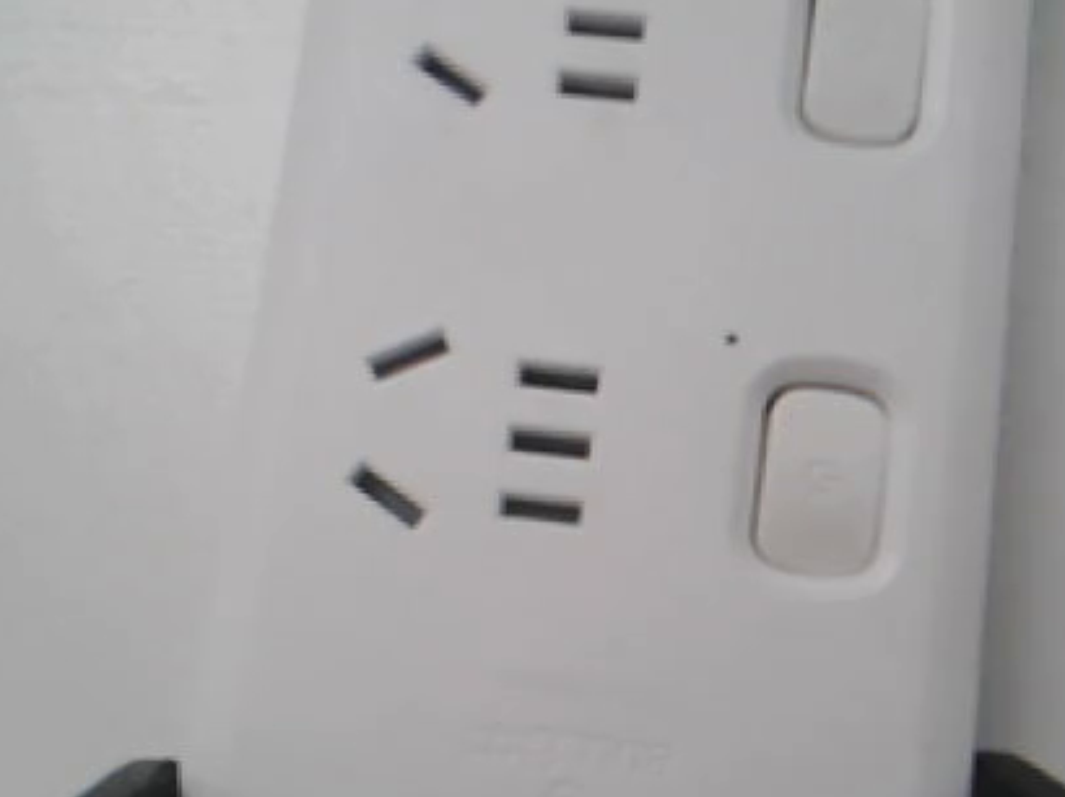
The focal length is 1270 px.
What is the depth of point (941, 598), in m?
0.108
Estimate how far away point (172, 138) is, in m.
0.154
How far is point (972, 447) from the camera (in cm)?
11.1
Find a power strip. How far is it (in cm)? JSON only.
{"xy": [590, 723], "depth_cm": 10.5}
